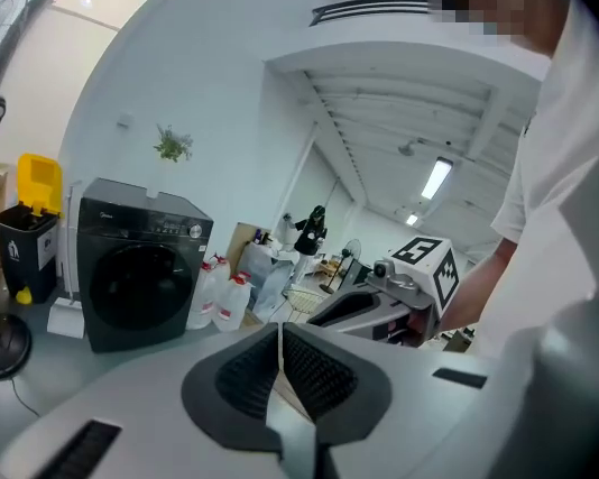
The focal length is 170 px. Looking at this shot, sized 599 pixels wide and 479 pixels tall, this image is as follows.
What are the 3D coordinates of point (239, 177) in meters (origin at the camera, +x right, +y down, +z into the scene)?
(-0.612, -0.648, 1.636)

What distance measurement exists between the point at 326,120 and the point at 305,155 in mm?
679

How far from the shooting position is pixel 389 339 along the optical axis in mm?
151

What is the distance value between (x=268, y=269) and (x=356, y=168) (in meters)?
3.258

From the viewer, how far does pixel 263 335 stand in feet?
0.288

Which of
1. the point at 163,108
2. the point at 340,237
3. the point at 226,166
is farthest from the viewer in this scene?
the point at 340,237

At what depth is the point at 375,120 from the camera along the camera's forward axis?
6.320 feet

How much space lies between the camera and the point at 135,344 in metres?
0.604

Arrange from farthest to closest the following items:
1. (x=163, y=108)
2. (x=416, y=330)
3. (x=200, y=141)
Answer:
1. (x=200, y=141)
2. (x=163, y=108)
3. (x=416, y=330)

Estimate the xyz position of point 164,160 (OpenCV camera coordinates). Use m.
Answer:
(-0.648, -0.393, 0.636)

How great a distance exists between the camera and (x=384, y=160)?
2.855m

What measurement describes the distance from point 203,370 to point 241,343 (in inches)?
1.05

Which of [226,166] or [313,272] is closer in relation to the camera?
[226,166]

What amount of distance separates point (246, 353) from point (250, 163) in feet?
6.205

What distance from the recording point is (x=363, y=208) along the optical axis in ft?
19.254

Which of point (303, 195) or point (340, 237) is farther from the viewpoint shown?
point (340, 237)

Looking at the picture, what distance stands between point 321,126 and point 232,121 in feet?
5.170

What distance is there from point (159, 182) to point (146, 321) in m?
0.744

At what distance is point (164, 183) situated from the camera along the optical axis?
1.050 m

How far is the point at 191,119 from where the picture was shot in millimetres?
1011

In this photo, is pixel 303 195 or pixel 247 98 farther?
pixel 303 195

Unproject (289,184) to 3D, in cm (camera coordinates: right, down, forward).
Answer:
(-12.7, -78.2, 234.4)

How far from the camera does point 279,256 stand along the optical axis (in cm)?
201.7
